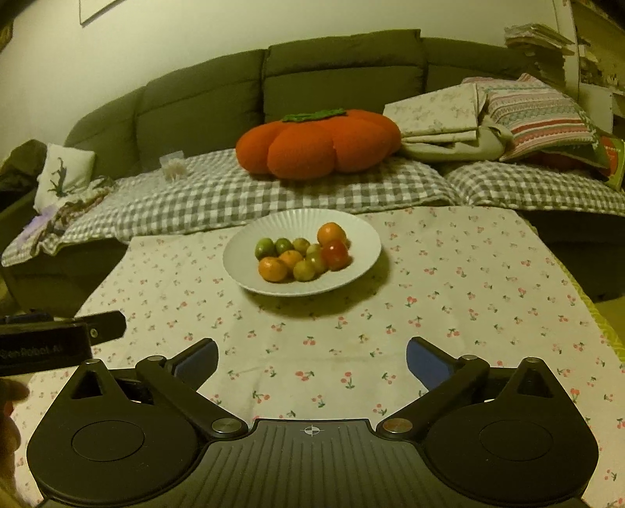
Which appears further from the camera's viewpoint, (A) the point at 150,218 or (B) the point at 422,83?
(B) the point at 422,83

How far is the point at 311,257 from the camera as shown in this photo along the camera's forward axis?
38.4 cm

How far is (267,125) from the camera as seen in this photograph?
0.591m

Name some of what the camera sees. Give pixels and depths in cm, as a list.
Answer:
- white ribbed plate (367, 242): 38.7 cm
- orange pumpkin cushion (316, 145): 48.7 cm

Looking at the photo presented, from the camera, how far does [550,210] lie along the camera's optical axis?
0.456m

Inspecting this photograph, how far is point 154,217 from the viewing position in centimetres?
56.0

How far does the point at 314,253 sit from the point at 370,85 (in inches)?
30.37

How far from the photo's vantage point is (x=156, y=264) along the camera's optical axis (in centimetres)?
48.1

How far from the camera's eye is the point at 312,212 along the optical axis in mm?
465

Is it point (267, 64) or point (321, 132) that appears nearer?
point (321, 132)

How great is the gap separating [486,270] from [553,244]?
0.335m

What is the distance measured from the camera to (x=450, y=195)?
47.8 centimetres

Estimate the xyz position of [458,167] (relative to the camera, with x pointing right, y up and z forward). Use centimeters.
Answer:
(34.5, 24.6, 60.6)

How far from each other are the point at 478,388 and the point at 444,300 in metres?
0.263

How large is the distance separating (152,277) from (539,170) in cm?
85.2

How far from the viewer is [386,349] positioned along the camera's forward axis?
27.4 cm

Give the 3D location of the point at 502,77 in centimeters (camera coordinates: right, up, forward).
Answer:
(70.0, 71.5, 73.4)
